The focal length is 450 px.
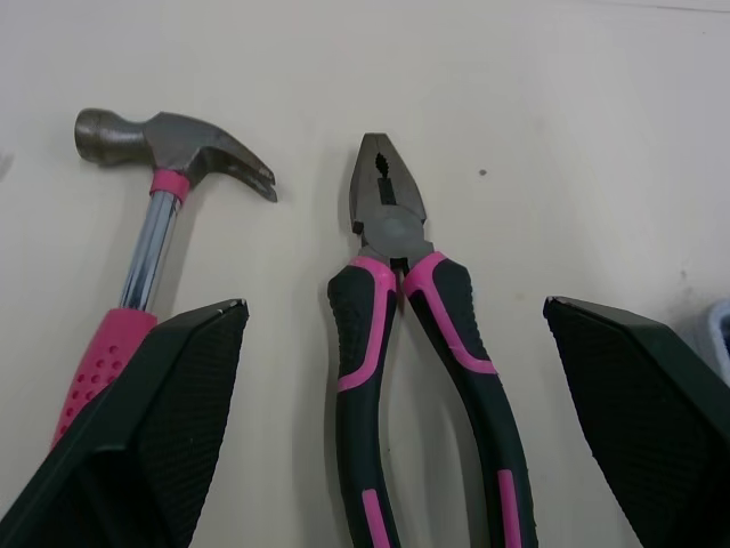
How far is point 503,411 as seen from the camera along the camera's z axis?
0.442 ft

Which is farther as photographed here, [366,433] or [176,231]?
[176,231]

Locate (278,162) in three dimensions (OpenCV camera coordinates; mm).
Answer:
(-37, -49, 190)

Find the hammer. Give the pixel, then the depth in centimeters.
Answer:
(148, 239), 15.6 centimeters

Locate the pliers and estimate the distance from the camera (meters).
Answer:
(453, 343), 0.143 meters

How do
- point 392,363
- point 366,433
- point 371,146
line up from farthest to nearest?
1. point 371,146
2. point 392,363
3. point 366,433

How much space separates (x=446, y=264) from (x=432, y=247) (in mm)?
10

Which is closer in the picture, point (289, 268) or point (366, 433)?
point (366, 433)

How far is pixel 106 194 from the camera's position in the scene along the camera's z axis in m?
0.177

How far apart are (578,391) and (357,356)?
68 mm

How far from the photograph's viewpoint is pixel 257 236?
6.85 inches

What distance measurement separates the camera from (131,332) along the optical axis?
13.5 cm

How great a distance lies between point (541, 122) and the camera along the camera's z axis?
212 mm

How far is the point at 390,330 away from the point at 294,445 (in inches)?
1.89

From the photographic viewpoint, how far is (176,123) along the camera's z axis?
173 millimetres

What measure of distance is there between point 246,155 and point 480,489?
0.473ft

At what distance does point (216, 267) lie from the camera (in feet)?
0.547

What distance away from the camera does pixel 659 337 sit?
70 mm

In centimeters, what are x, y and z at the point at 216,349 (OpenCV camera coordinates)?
(-2.7, 1.3, 8.2)
